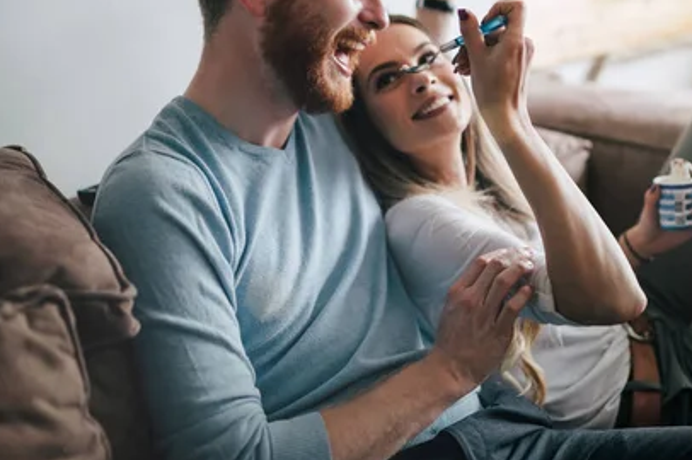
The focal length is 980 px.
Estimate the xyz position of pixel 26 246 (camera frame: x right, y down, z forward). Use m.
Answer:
(-0.26, 0.01, 0.82)

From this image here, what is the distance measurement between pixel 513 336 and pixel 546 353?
7.2 inches

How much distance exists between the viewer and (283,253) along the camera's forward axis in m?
1.05

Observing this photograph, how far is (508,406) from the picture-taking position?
114 cm

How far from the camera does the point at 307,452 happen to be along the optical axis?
0.94 m

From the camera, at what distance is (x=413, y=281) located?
1172mm

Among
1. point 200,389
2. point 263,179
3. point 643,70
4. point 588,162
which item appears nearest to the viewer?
point 200,389

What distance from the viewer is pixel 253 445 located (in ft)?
2.99

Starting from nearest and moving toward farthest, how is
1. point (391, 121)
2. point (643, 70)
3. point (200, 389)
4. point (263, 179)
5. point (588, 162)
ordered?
point (200, 389) → point (263, 179) → point (391, 121) → point (588, 162) → point (643, 70)

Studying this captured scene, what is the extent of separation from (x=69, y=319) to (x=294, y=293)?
0.92ft

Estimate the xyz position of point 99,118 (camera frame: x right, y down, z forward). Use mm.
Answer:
(-336, -153, 1358)

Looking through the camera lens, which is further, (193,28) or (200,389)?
(193,28)

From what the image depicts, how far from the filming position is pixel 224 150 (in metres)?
1.05

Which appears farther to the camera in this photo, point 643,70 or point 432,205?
point 643,70

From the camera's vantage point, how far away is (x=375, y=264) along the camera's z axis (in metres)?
1.14

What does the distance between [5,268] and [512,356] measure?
0.61 metres

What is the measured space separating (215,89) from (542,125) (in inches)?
35.5

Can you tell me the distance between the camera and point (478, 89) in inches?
41.3

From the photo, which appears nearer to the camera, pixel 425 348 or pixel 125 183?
pixel 125 183

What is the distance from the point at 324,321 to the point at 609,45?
173cm

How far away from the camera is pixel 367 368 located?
1060 millimetres

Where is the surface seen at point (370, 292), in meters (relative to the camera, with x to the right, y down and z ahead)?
(0.03, 0.07, 1.12)

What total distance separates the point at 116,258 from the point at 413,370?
319 mm
